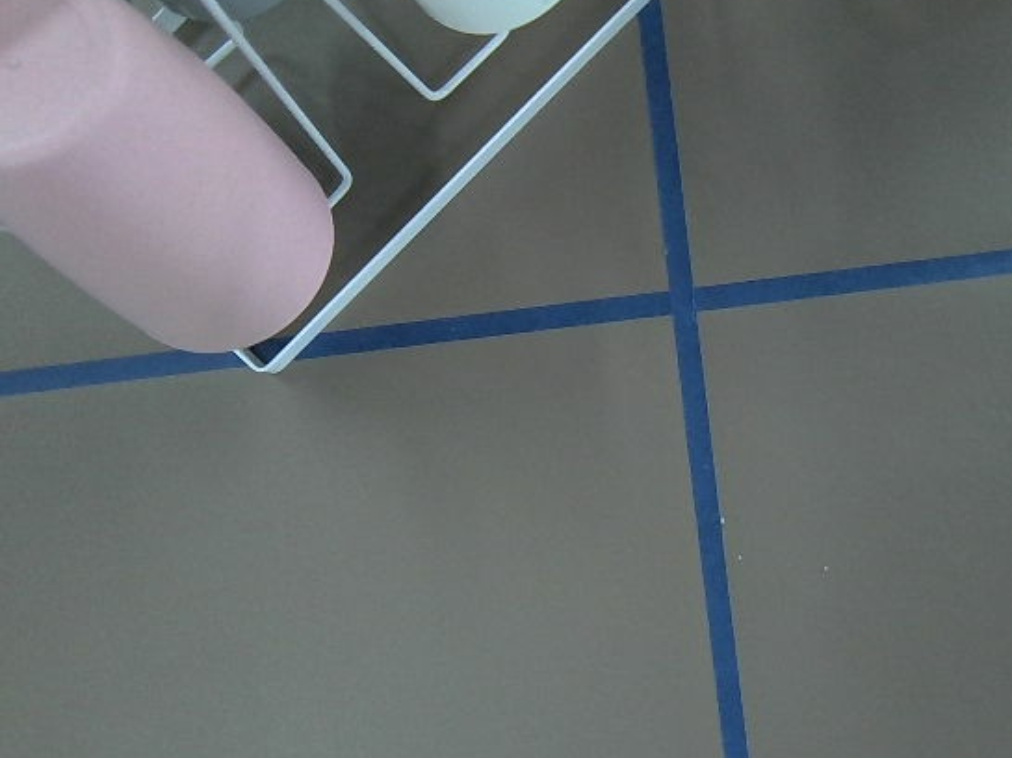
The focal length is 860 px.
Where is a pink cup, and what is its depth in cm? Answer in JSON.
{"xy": [145, 184], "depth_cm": 22.3}
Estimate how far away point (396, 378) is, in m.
0.354
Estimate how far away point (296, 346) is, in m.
0.354
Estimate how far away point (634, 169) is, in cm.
35.2
